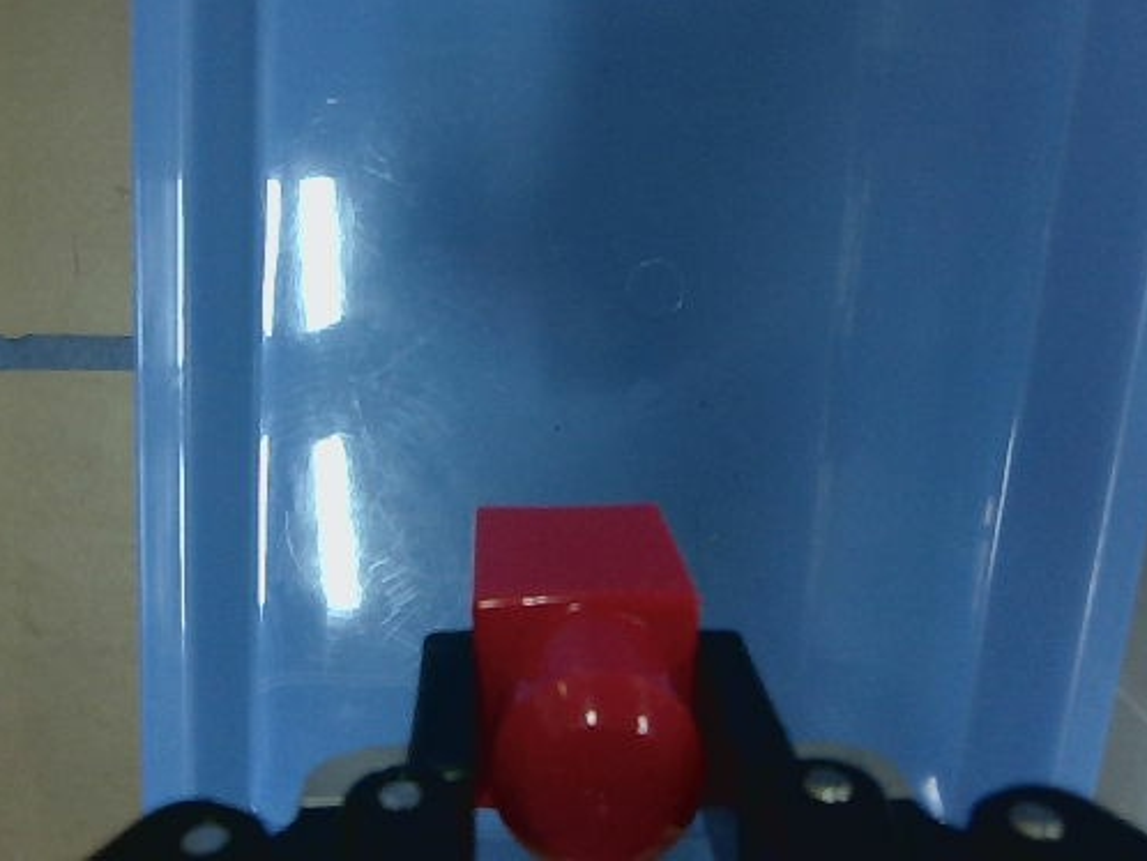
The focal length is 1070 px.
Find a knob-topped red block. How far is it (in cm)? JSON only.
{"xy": [581, 590], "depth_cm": 14.8}
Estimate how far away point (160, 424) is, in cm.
26.8
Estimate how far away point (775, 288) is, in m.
0.296
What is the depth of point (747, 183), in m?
0.290
